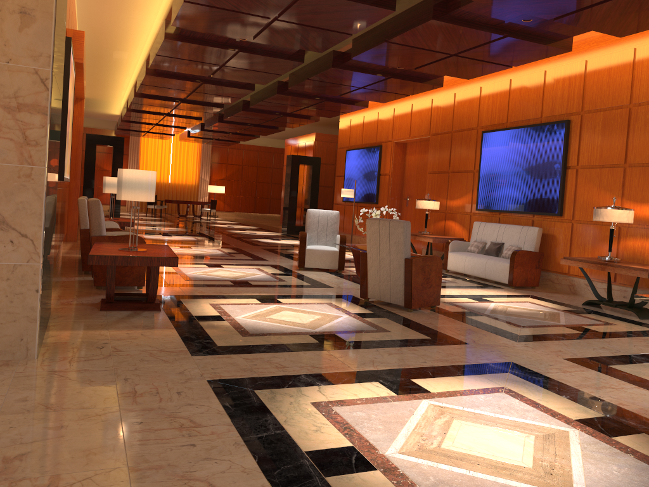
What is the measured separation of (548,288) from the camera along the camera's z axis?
8.68 meters

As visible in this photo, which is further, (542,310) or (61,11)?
(542,310)

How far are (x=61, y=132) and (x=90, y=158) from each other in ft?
33.7

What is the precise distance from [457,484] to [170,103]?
520 inches

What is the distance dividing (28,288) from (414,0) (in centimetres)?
687

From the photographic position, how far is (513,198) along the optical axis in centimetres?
942

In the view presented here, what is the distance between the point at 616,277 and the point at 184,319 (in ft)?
19.2

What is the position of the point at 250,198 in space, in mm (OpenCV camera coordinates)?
(-3806, -1178, 28946)

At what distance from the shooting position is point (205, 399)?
3.02 meters

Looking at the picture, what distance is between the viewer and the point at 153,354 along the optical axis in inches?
149

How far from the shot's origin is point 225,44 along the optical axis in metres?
8.44

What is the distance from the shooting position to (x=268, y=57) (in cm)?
874

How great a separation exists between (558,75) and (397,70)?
252 centimetres

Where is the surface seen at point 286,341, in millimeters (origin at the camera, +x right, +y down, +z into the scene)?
(-293, 935, 4360)

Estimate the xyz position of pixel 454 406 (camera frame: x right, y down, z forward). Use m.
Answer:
(0.73, 1.05, 3.17)

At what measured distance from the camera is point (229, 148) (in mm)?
28363

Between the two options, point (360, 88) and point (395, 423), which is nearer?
point (395, 423)

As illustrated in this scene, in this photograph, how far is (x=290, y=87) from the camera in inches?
434

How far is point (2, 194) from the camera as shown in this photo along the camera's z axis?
338cm

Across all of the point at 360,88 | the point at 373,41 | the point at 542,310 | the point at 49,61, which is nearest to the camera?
the point at 49,61

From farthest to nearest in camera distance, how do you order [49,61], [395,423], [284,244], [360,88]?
[284,244] > [360,88] > [49,61] > [395,423]

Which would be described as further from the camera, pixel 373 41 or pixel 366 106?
pixel 366 106

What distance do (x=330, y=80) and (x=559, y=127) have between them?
13.0 feet
